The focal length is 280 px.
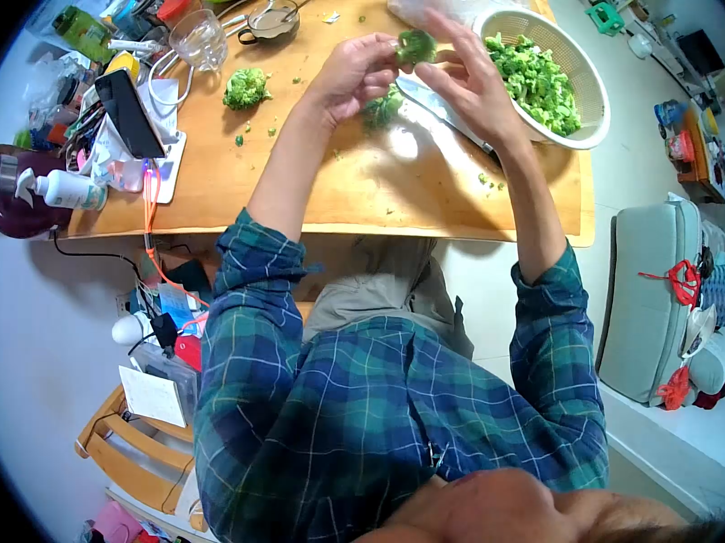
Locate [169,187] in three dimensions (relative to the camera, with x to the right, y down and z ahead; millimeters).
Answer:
(-284, -118, 323)

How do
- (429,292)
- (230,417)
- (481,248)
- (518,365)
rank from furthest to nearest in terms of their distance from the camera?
(481,248)
(429,292)
(518,365)
(230,417)

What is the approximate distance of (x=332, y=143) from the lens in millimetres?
332

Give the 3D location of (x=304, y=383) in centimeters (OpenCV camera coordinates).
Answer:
(-6.1, 11.6, 27.1)

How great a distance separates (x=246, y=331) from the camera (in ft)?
0.867

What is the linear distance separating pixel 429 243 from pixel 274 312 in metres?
0.328

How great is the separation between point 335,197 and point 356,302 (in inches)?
8.27

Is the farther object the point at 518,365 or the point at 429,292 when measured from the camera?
the point at 429,292

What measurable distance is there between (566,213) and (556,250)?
0.518ft

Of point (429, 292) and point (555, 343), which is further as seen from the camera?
point (429, 292)

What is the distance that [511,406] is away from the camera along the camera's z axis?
0.876 ft

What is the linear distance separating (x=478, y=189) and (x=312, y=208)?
223mm

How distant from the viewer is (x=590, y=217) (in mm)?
351

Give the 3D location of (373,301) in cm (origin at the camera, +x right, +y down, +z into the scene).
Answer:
(1.9, 5.4, 49.7)

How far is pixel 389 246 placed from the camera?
48.6cm

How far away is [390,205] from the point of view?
0.343 metres

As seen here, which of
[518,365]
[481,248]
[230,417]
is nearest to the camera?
[230,417]

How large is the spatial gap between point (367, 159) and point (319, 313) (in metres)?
0.316

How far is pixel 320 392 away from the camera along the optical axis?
27.8cm

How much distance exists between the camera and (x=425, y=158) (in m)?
0.340

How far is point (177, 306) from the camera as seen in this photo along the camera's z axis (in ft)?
1.999

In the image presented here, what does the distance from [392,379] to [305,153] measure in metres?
0.278

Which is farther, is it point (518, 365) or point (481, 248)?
point (481, 248)
